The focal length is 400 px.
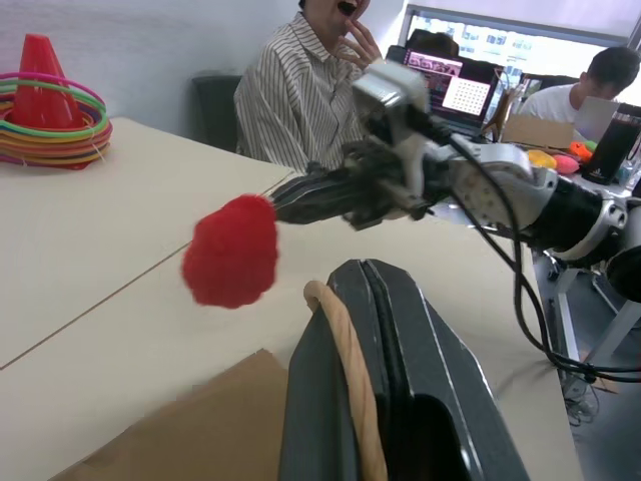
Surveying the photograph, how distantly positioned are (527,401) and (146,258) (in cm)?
40.8

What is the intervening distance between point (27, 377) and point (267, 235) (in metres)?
0.220

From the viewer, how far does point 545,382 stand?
370 mm

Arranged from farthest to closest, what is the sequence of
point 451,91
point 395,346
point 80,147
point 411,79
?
point 451,91
point 80,147
point 411,79
point 395,346

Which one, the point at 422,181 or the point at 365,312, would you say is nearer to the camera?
the point at 365,312

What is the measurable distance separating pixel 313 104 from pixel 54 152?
662 millimetres

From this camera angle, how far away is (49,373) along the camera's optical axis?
291 mm

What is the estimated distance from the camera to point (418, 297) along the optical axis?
0.243ft

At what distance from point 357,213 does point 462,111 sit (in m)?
1.174

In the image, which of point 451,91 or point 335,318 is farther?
point 451,91

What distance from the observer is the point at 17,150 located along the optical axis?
0.571 metres

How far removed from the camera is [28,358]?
299 millimetres

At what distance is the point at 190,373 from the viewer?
311mm

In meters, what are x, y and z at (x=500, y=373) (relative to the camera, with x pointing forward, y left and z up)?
(0.372, -0.173, -0.127)

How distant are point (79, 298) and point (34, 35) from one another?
0.469 metres

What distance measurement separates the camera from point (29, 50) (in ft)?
1.925

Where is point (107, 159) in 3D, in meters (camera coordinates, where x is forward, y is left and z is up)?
(0.655, 0.354, 0.136)

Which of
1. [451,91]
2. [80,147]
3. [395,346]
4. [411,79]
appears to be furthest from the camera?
[451,91]

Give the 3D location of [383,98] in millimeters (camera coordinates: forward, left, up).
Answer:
(235, -38, 85)

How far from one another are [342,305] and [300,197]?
21.3 cm

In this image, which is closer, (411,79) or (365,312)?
(365,312)

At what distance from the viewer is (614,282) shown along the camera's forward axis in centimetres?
30.9

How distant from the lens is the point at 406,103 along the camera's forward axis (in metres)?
0.244
